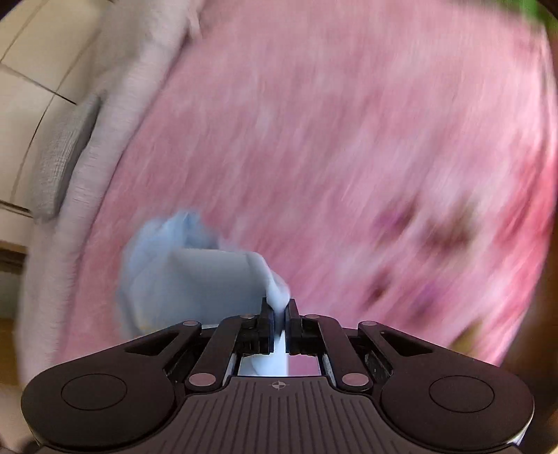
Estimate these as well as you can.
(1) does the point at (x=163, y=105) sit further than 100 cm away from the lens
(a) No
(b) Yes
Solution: (a)
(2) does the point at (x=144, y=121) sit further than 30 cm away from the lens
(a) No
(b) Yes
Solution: (b)
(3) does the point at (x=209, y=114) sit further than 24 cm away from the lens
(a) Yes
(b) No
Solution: (a)
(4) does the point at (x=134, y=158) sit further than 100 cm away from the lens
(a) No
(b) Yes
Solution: (a)
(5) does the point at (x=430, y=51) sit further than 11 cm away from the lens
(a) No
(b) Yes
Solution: (b)
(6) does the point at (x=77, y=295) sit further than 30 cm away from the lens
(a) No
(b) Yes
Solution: (b)
